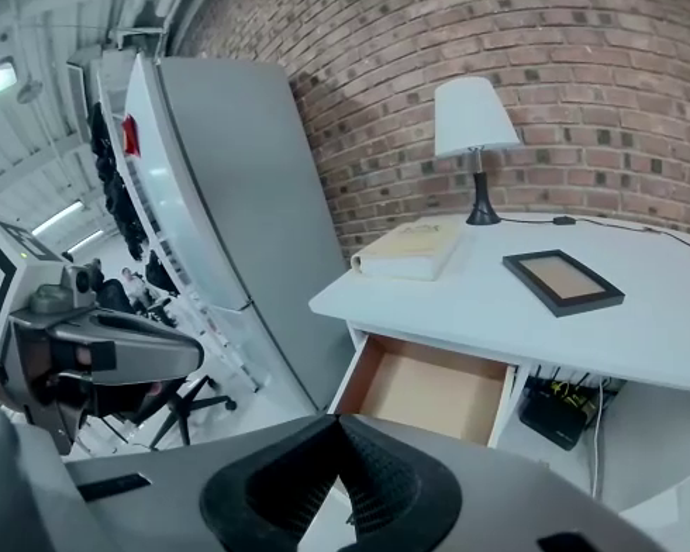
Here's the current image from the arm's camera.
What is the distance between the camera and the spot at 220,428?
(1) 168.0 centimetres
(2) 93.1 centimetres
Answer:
(2) 93.1 centimetres
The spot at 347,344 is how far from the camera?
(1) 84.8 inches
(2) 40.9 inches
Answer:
(2) 40.9 inches
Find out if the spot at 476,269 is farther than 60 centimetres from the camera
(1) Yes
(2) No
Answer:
(2) No
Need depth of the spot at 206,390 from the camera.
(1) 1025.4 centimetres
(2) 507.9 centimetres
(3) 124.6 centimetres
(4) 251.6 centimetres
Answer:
(3) 124.6 centimetres
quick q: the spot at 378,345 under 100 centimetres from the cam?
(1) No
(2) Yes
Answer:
(2) Yes
